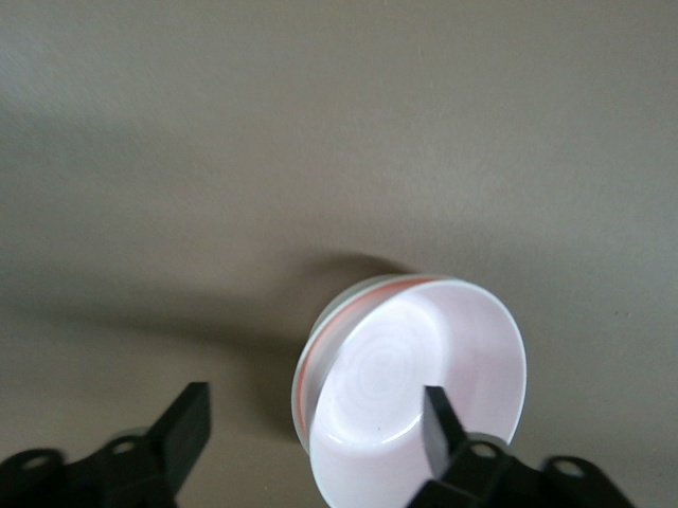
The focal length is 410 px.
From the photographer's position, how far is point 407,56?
0.683 feet

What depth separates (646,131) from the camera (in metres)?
0.240

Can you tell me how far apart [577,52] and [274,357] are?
0.778ft

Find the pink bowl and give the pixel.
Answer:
(424,349)

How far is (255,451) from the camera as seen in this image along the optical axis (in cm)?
23.9

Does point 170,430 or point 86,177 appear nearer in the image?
point 170,430

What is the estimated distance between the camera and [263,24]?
194mm

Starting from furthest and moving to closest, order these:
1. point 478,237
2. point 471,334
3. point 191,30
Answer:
point 478,237 > point 471,334 > point 191,30

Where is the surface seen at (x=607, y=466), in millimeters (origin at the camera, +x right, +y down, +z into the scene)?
(188, 147, 289)

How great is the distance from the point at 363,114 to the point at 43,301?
0.609ft

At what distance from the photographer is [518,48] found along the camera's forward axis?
0.217 meters

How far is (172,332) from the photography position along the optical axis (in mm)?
216

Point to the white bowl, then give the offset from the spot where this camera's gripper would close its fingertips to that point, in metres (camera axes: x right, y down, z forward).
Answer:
(308, 366), offset (-0.005, -0.013, 0.023)

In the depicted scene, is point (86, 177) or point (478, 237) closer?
point (86, 177)

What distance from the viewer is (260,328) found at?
0.224 metres

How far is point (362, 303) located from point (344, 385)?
5.6 cm

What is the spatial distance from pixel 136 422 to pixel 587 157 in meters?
0.296

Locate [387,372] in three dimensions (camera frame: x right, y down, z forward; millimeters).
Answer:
(25, 63, 229)

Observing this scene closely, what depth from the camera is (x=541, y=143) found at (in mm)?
231
